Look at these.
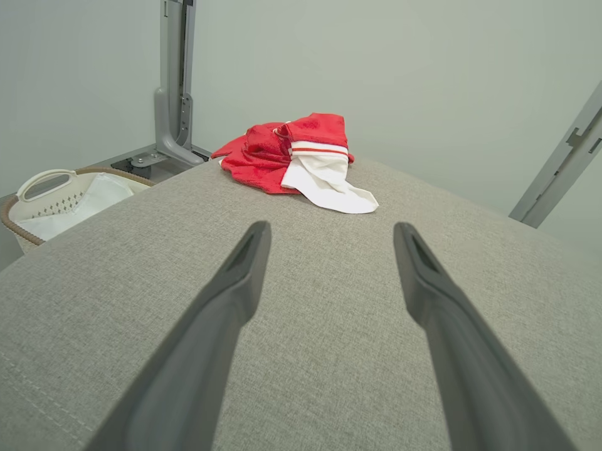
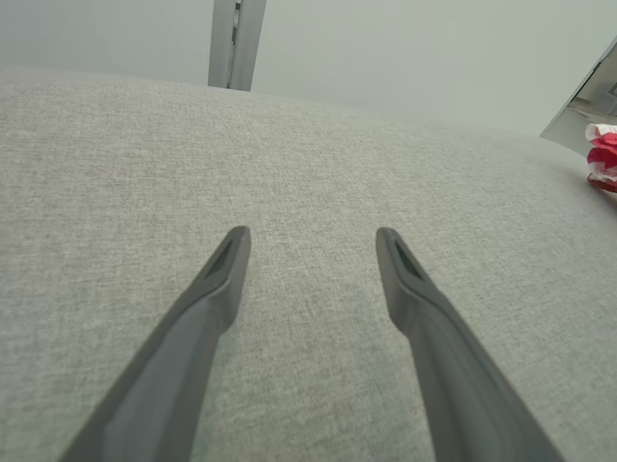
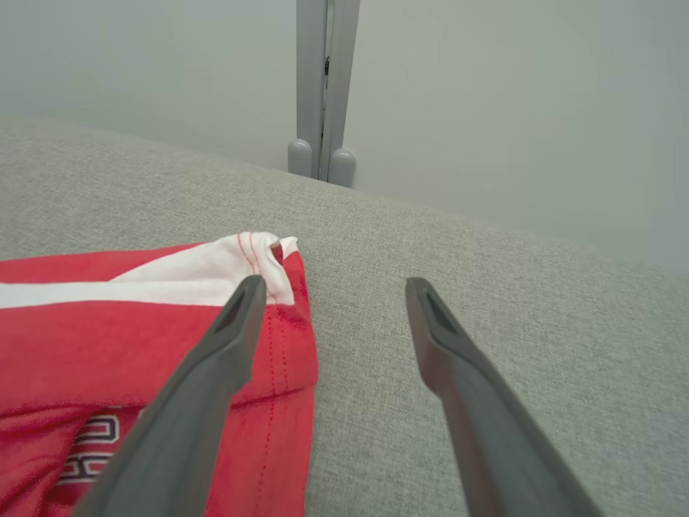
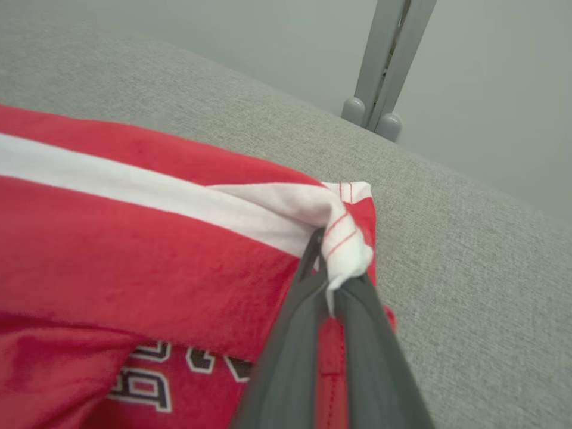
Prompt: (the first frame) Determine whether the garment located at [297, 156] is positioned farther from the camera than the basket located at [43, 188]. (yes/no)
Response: no

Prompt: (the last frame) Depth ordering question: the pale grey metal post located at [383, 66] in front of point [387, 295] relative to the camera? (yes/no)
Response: no

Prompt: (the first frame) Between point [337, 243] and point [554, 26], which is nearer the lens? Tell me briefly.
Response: Looking at point [554, 26] and point [337, 243], the camera sits closer to point [337, 243].

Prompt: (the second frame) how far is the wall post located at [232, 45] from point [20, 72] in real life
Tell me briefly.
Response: As the crow flies, point [20, 72] to the wall post located at [232, 45] is 15.0 inches.

